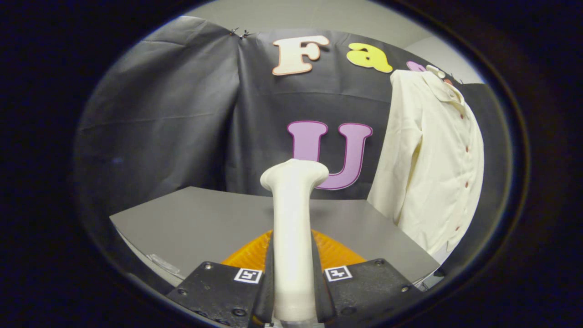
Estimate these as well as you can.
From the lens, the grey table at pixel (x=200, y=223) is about 19 cm away.
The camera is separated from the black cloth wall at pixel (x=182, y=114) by 33 cm.
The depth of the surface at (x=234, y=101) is 47 cm.
